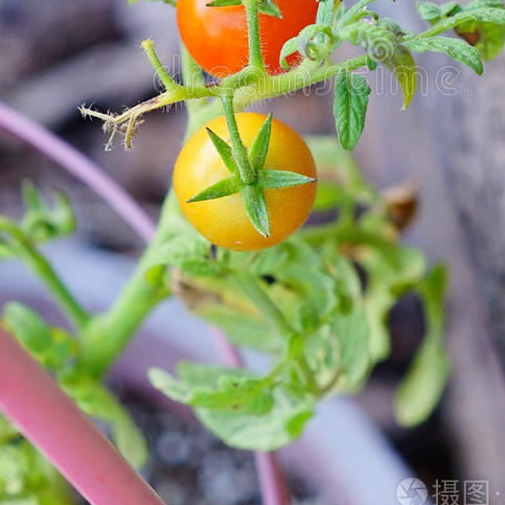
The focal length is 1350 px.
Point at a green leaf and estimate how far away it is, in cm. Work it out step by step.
Position in the image: (239, 405)
Opposite edges: (150, 373), (302, 426)
Span in pixels = sqrt((302 - 150)**2 + (426 - 373)**2) = 161 px
Real span ~ 3.0 cm
Distance = focal length * real span / span in pixels = 1350 * 3.0 / 161 = 25.2 cm
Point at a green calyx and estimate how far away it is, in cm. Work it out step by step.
Position in the image: (249, 174)
Opposite edges: (225, 102), (269, 235)
Span in pixels = sqrt((269 - 225)**2 + (235 - 102)**2) = 140 px
Real span ~ 2.1 cm
Distance = focal length * real span / span in pixels = 1350 * 2.1 / 140 = 20.2 cm
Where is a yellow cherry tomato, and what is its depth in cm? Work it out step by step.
Position in the image: (231, 208)
Opposite edges: (174, 184), (315, 183)
Span in pixels = sqrt((315 - 174)**2 + (184 - 183)**2) = 141 px
Real span ~ 2.3 cm
Distance = focal length * real span / span in pixels = 1350 * 2.3 / 141 = 22.0 cm
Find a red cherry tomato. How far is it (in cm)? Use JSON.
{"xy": [230, 21], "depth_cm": 22.2}
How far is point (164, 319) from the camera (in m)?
0.349
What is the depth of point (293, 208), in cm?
21.6
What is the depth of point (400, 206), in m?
0.322
